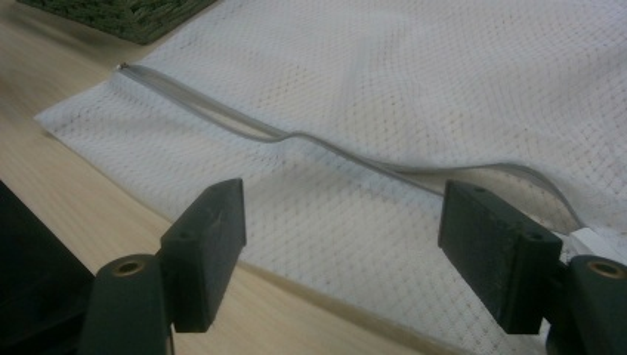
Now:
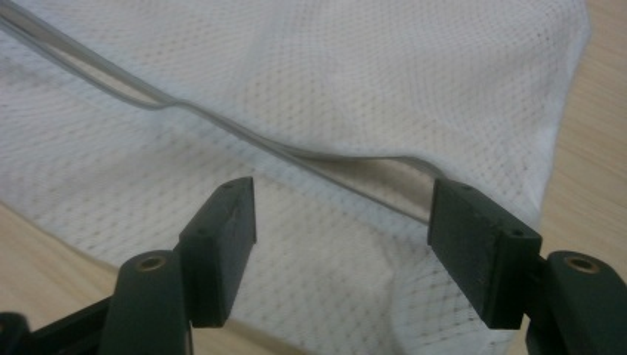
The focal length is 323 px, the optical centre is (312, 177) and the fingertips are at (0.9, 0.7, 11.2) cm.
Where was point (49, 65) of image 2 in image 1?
[192, 117]
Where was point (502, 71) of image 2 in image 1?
[595, 74]
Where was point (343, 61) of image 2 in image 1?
[427, 85]
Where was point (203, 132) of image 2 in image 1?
[317, 156]
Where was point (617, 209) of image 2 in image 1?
out of view
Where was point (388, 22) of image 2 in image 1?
[464, 45]
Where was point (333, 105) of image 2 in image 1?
[425, 124]
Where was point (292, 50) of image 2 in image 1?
[380, 81]
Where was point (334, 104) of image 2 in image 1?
[425, 123]
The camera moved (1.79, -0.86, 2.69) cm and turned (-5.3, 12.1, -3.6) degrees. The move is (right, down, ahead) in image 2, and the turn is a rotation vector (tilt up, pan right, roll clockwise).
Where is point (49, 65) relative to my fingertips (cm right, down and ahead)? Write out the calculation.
In image 1: (192, 117)
Lens distortion: small
With the camera's turn undone = (192, 117) rotated by (5.3, -12.1, 3.6) degrees = (108, 66)
Disparity in x = 108 − 49 = 59 px
Pixels from centre = 108 − 312 = -204 px
Depth = (focal length × move right − pixels from centre × move ahead) / disparity = (323 × 1.79 − (-204) × 2.69) / 59 = (578.17 − (-548.76)) / 59 = 1126.93 / 59 = 19.1 cm
Right of the camera ≈ -15.8 cm
Down from the camera ≈ -6.7 cm
Offset = (right, down, depth) − fingertips = (-15.8, -6.7, 19.1) − (0.9, 0.7, 11.2) = (-16.7, -7.4, 7.9) cm
Would closing now pinch that exact spot? no
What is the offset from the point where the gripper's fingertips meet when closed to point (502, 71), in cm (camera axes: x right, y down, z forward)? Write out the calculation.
In image 1: (595, 74)
Lens distortion: small
With the camera's turn undone = (595, 74) rotated by (5.3, -12.1, 3.6) degrees = (504, 72)
Disparity in x = 504 − 502 = 2 px, too small to triangulate
Estimated depth ≈ 21.6 cm
Right of the camera = (x − centre x) × depth / focal length = (502 − 312) × 21.6 / 323 = 12.7 cm
Down from the camera = (y − centre y) × depth / focal length = (71 − 177) × 21.6 / 323 = -7.1 cm
Offset = (right, down, depth) − fingertips = (12.7, -7.1, 21.6) − (0.9, 0.7, 11.2) = (11.8, -7.8, 10.4) cm
Would closing now pinch that exact spot? no
